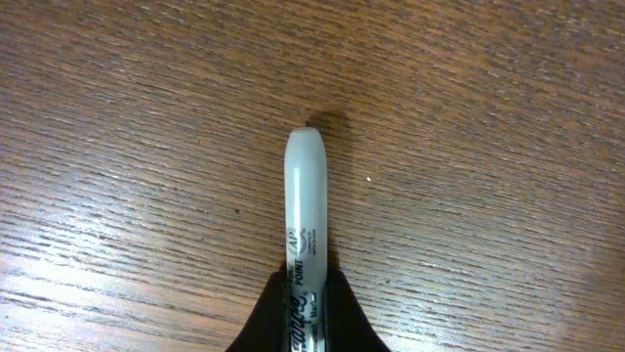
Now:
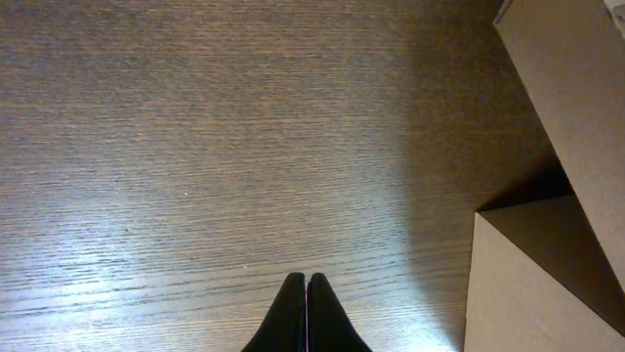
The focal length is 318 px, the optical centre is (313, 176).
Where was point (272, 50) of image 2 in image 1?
out of view
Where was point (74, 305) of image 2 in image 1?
[93, 310]
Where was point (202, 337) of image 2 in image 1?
out of view
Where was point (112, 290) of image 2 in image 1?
[164, 306]
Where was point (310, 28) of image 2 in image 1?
out of view
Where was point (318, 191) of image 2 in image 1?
[586, 246]
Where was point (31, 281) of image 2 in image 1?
[46, 247]
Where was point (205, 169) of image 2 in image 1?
[424, 146]
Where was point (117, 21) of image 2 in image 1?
out of view
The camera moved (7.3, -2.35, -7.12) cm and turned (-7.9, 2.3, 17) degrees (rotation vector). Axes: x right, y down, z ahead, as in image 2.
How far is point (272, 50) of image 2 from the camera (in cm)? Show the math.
In image 1: out of view, so can't triangulate
Estimated depth: about 13.5 cm
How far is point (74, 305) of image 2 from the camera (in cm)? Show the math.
In image 1: (93, 310)
Lens distortion: small
Without the rotation = (93, 310) rotated by (7.9, -2.3, -17) degrees = (129, 321)
Disparity in x = 129 - 74 = 55 px
Pixels from centre = 129 - 313 = -184 px
Depth = (focal length * move right - pixels from centre * move ahead) / disparity = (318 * 7.3 - (-184) * (-7.12)) / 55 = (2321.4 - 1310.08) / 55 = 1011.32 / 55 = 18.4 cm
